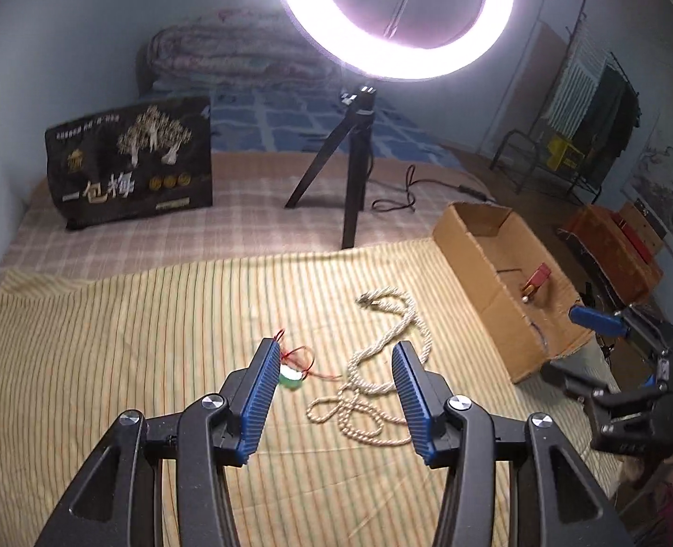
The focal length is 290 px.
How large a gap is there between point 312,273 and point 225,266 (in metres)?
0.097

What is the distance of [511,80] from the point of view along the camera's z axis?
147.5 centimetres

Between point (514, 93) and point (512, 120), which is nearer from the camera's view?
point (514, 93)

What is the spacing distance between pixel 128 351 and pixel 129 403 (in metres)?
0.052

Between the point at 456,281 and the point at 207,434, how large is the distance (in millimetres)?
367

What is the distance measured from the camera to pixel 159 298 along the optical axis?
0.253 m

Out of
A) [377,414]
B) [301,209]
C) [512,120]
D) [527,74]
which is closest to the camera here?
[377,414]

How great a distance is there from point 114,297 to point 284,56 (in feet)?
3.216

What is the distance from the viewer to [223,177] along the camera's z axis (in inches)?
16.41

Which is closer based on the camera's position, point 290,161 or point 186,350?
point 186,350

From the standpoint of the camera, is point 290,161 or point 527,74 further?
point 527,74

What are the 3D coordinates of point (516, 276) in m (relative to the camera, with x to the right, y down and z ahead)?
(0.292, 0.004, 0.407)

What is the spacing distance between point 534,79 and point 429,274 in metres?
2.324

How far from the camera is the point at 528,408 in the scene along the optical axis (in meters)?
0.261

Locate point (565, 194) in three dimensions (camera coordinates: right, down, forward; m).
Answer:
(2.301, -0.798, 2.161)

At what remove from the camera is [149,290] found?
25.5 centimetres

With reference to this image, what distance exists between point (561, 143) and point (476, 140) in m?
0.706

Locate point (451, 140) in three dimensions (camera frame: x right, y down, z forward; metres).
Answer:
(0.843, -0.973, 1.846)

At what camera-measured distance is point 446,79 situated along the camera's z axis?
1.460 metres

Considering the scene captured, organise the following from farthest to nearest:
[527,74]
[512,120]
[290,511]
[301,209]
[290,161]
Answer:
[512,120], [527,74], [290,161], [301,209], [290,511]

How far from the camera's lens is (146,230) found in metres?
0.308

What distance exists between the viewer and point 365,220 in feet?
1.371

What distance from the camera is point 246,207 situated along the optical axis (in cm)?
37.9
